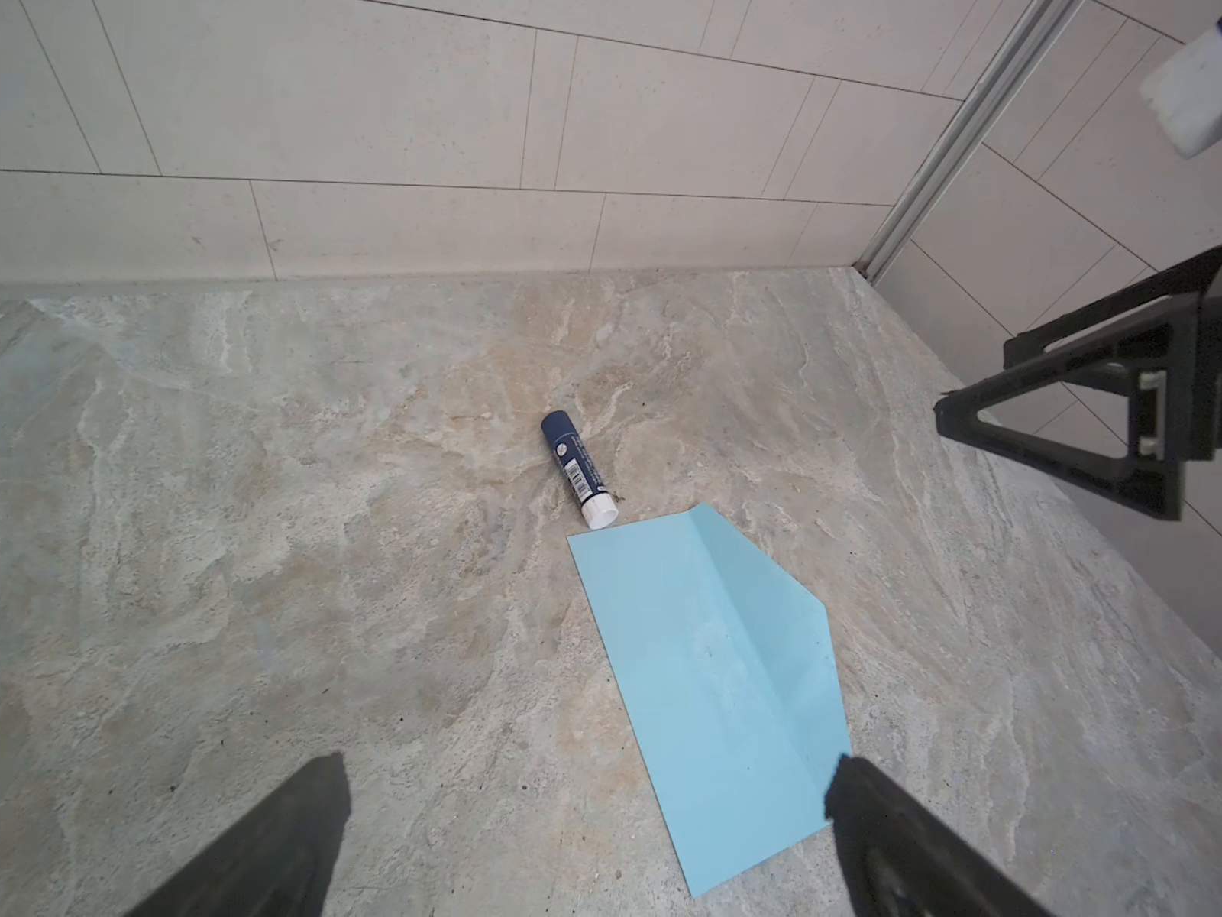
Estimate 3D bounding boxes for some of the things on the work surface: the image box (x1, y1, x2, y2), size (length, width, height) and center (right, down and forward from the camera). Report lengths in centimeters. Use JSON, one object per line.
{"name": "dark blue glue stick", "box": [541, 411, 618, 530], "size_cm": [9.7, 2.2, 2.5], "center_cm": [-2.9, 1.3, 41.0]}

